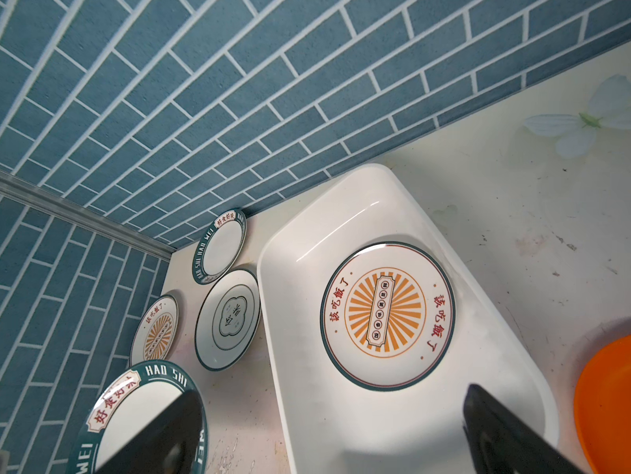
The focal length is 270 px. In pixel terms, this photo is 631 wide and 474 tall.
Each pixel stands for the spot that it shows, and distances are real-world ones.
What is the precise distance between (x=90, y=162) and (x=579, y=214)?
786mm

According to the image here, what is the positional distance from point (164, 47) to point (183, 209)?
0.37m

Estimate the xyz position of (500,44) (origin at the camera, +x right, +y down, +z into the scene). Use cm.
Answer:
(24.6, -23.9, 35.2)

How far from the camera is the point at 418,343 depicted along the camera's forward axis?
30.1cm

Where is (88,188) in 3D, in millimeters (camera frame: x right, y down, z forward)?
(-499, -99, 617)

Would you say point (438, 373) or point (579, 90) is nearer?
point (438, 373)

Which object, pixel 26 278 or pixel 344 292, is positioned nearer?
pixel 344 292

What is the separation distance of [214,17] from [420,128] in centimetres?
33.7

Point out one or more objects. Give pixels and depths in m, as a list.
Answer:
- back wall (207, 170): 0.562 m
- white glossy plastic bin (352, 423): 0.319 m

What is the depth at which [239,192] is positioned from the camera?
0.62 metres

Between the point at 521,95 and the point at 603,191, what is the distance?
0.17m

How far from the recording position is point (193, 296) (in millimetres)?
640

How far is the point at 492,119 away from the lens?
0.38m

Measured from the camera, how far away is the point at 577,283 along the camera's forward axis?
0.26 metres

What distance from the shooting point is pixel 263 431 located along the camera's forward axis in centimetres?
38.8

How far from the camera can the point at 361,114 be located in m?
0.45

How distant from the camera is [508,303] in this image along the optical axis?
0.28 metres

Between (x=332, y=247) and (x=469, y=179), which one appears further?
(x=332, y=247)
